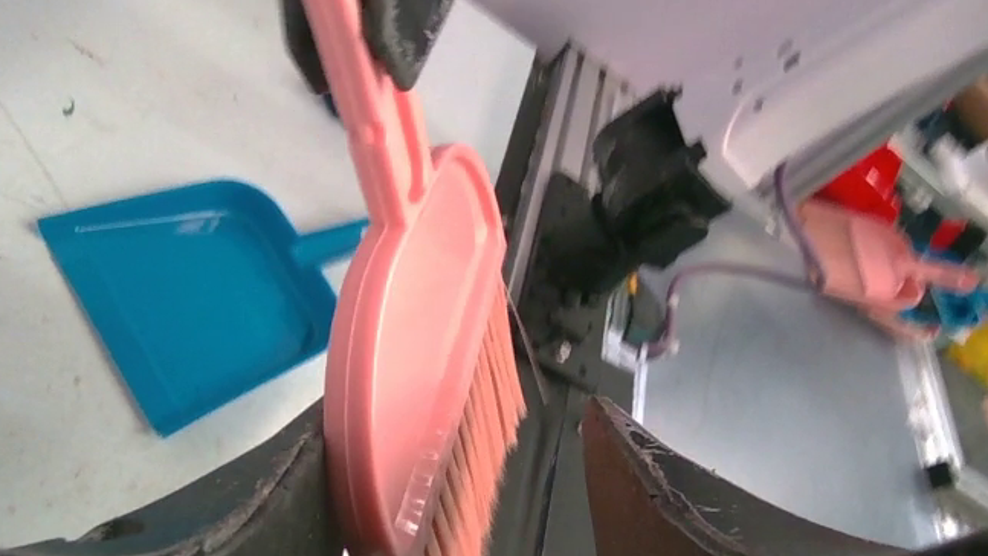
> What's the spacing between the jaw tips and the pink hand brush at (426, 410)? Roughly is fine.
18 mm
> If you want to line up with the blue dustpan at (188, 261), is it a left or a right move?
left
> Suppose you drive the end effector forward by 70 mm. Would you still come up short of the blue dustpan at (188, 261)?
yes
